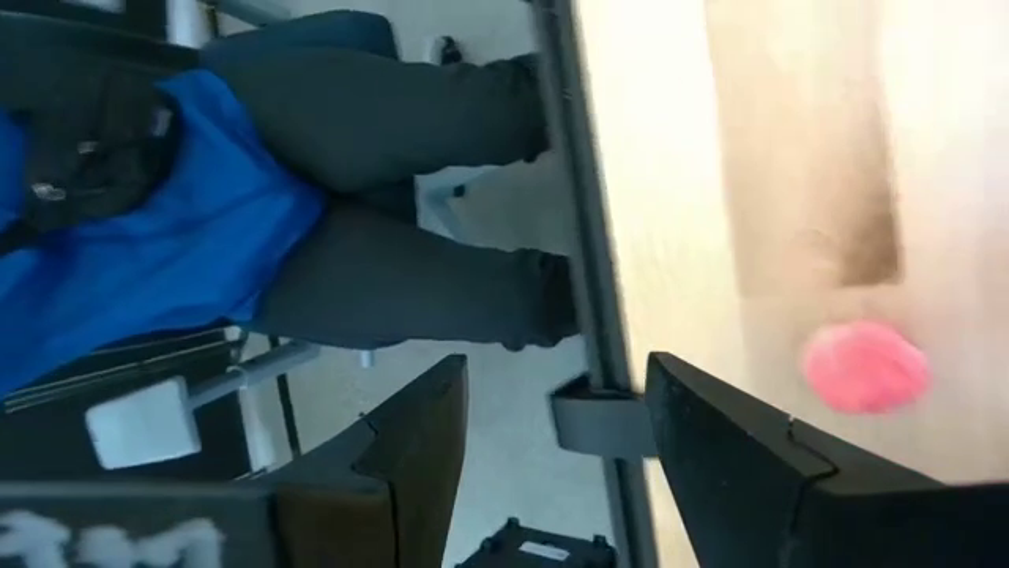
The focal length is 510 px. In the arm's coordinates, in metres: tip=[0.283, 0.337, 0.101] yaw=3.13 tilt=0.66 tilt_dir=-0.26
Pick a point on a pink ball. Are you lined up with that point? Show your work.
Pink ball: at (863, 363)
Spot straight below the gripper: (697, 293)
Error right in the picture ≈ 0.052 m
Error up in the picture ≈ -0.010 m
Picture right, in the arm's axes = (cos(yaw), sin(yaw)) = (cos(3.13), sin(3.13)) = (-1.000, 0.012)
Picture up, in the arm's axes = (-sin(yaw), cos(yaw)) = (-0.012, -1.000)
Move = error right * picture right + error up * picture up = 0.052 * (-1.000, 0.012) + (-0.010) * (-0.012, -1.000) = (-0.052, 0.011) m
Goal = tip + move = (0.283, 0.337) + (-0.052, 0.011) = (0.231, 0.348) m
Distance to move = sqrt((-0.052)^2 + 0.011^2) = 0.053 m
Lined up (within 0.02 m)? 0.053 >= 0.02, so no
